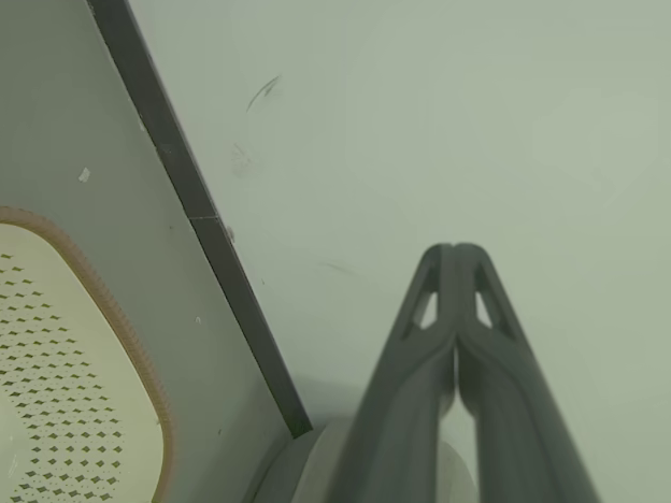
[request] Depth-wise, the spot at (47, 238) or the spot at (399, 147): which comes first?
[reply] The spot at (47, 238)
[request] Measure the straight-line distance from the spot at (90, 317) to the spot at (332, 375). Give it in cm.
[reply] 49 cm
[request] From this vantage point, how far off is the spot at (332, 375)? Give it in cm.
[reply] 89 cm
[request] Is the spot at (132, 198) at a shallower depth than the spot at (90, 317)? Write 1 for yes and 0 for no.
[reply] 0
[request] Which object lies further away from the lens, the spot at (659, 123) or the spot at (447, 206)?
[reply] The spot at (447, 206)
[request] If I drew a straight line from the spot at (47, 238) to the spot at (447, 206), how long would it be? Give it in cm.
[reply] 39 cm
